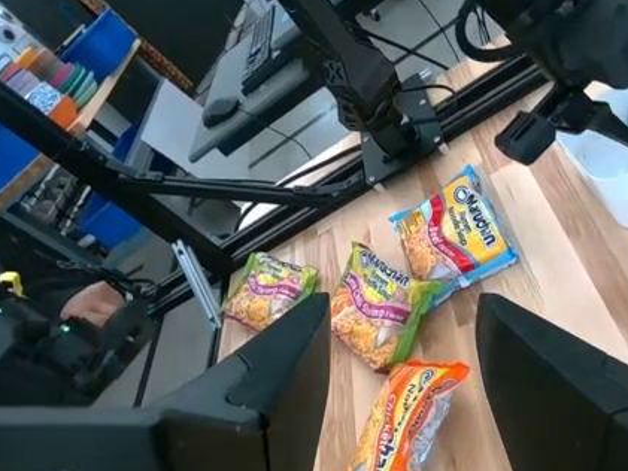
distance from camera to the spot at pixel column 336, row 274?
Around 65 cm
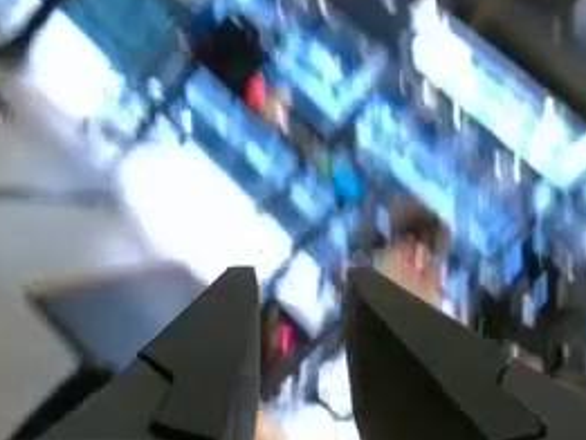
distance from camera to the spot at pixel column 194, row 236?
Around 404 cm
